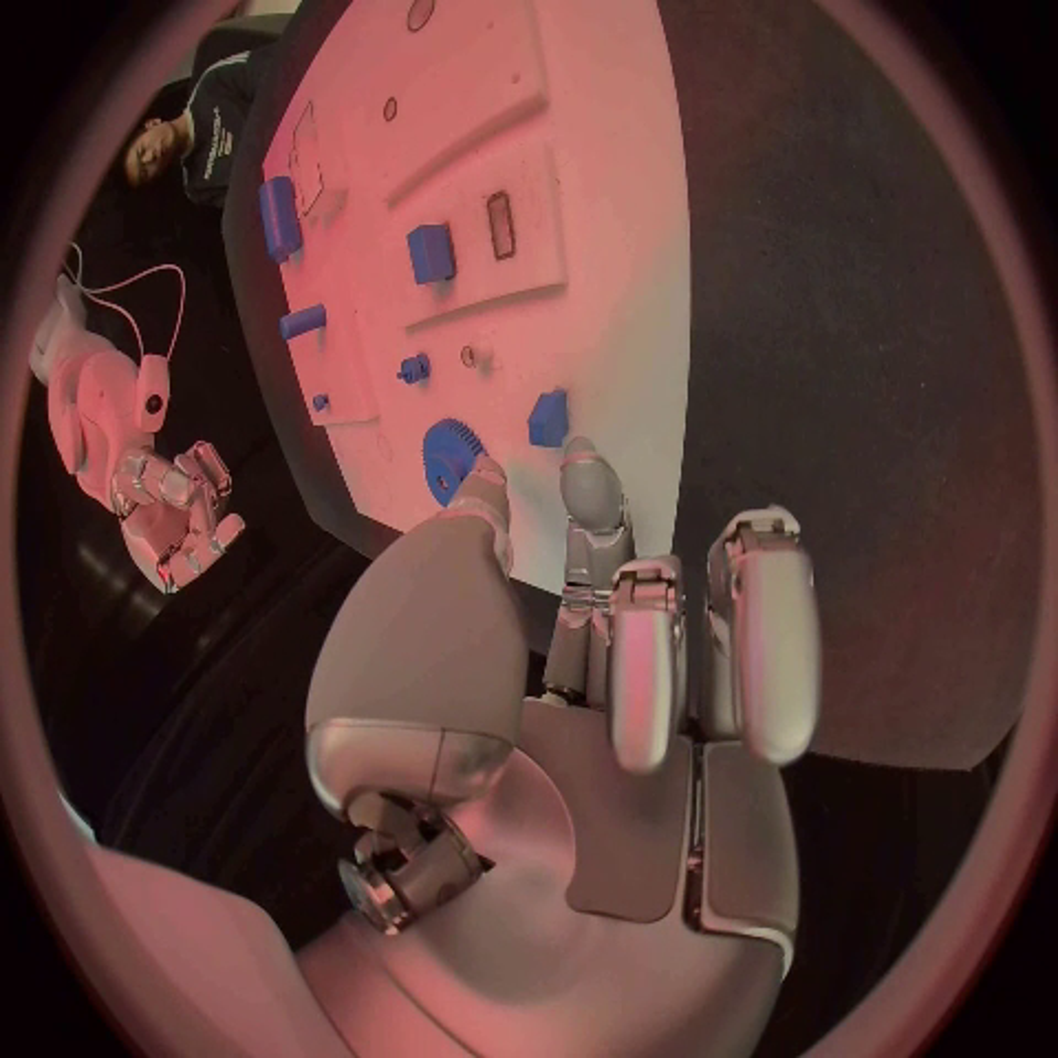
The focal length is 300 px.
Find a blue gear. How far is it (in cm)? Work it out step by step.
Pixel: (450, 446)
Opposite edges: (427, 482), (466, 426)
Apparent size = √((466 - 427)² + (482 - 426)²) = 68 px
Real size ≈ 4.7 cm
Depth = focal length × real size / apparent size = 300 × 4.7 / 68 = 20.7 cm
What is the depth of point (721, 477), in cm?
12.8
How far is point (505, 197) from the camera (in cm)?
10.1
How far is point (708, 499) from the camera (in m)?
0.136
